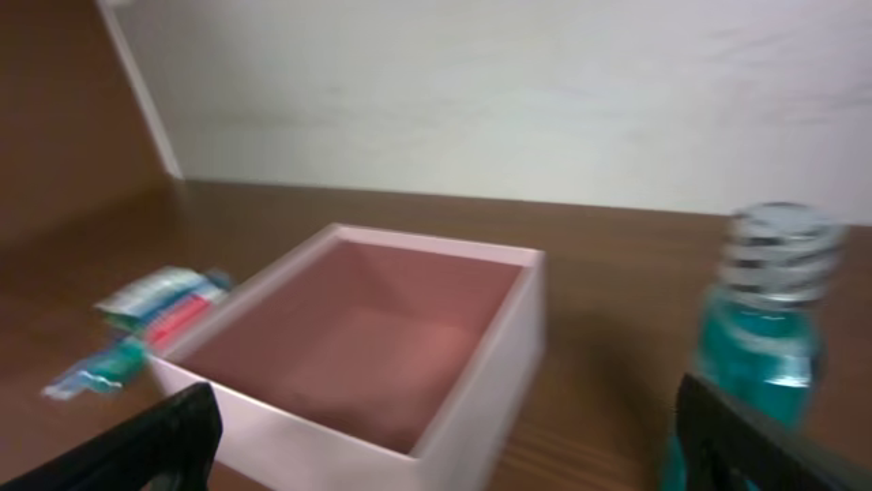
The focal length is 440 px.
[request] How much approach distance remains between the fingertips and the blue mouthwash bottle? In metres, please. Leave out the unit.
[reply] 0.057
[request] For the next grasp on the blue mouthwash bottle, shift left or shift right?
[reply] right
